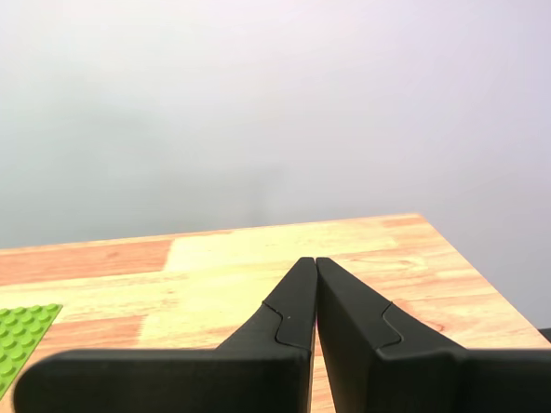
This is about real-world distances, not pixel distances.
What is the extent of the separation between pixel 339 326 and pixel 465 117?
110.7cm

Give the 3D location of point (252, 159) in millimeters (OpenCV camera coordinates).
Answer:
(-64, -132, 1038)

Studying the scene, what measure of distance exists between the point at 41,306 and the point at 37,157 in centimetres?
75.8

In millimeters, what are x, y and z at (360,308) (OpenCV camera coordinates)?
(17, 20, 72)

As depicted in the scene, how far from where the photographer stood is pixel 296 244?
486 mm

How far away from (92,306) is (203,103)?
2.249 feet

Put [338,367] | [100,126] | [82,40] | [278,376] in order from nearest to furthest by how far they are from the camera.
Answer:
[278,376] < [338,367] < [82,40] < [100,126]

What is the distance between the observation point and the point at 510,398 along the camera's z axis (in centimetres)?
3.6

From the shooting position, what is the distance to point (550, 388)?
0.035 metres

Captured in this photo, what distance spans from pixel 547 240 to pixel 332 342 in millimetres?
1425

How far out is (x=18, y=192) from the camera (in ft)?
3.408

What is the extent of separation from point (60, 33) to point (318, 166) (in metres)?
0.725

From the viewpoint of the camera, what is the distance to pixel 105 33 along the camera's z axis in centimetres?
88.9

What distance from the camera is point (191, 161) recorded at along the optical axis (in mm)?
1031

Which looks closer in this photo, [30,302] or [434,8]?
[30,302]

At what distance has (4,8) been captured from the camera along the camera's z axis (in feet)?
2.826

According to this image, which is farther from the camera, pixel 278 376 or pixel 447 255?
pixel 447 255

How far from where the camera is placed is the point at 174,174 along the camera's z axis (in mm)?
1042

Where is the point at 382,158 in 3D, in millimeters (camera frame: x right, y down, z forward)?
(308, -139, 1054)

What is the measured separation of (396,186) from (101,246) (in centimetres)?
84.2

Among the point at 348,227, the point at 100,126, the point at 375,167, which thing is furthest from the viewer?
the point at 375,167

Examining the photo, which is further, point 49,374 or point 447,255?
point 447,255

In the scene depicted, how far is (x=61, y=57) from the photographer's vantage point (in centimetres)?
90.5
